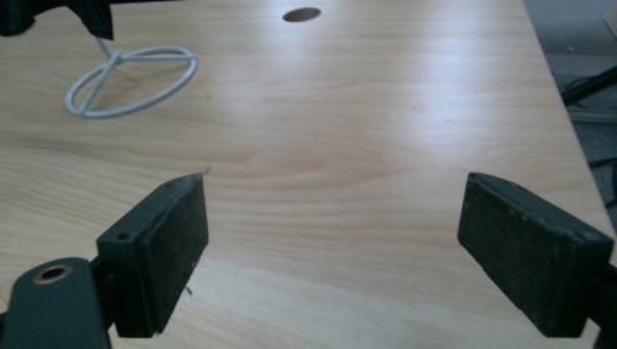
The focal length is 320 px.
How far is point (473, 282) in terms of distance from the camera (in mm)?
145

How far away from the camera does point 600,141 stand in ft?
3.271

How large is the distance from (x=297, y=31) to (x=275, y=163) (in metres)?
0.221

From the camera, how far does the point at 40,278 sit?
5.8cm

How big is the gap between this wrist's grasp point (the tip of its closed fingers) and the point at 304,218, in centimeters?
7.2

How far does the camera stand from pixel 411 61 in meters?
0.284

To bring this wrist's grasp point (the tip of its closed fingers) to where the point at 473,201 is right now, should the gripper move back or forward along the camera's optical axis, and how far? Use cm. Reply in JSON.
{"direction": "back", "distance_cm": 2.2}

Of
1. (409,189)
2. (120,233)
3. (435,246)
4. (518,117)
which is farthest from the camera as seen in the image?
(518,117)

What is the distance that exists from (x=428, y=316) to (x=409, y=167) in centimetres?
9.0

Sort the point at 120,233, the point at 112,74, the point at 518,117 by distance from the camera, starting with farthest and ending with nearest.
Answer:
the point at 112,74 > the point at 518,117 > the point at 120,233

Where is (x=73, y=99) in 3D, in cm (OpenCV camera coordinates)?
(-24.1, -7.7, 32.2)

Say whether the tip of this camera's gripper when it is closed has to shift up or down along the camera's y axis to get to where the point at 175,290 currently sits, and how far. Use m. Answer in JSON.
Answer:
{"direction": "down", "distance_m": 0.022}

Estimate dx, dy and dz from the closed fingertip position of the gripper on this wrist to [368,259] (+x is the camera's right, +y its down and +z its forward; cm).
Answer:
(2.2, 3.6, 4.7)

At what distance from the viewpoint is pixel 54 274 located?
6.1cm

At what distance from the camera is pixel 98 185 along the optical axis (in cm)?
22.6

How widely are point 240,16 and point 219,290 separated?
1.269ft

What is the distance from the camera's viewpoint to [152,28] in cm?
44.8

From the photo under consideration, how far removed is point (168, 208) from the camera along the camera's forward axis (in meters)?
0.075

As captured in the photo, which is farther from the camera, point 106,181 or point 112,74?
point 112,74

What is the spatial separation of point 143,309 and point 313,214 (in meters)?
0.124

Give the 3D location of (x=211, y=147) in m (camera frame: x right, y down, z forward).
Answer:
(-0.072, -0.020, 0.238)

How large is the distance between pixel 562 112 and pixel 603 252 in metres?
0.197

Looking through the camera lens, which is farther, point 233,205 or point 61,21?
point 61,21

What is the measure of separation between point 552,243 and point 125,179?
0.799ft

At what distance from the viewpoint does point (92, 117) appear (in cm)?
29.1

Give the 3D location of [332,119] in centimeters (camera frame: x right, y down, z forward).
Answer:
(1.9, -4.1, 24.1)
